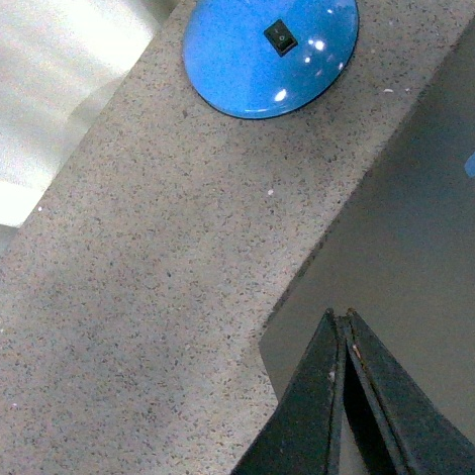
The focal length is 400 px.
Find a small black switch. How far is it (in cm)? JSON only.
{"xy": [279, 34], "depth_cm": 27.0}
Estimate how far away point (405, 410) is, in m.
0.067
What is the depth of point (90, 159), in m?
0.339
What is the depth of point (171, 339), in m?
0.284
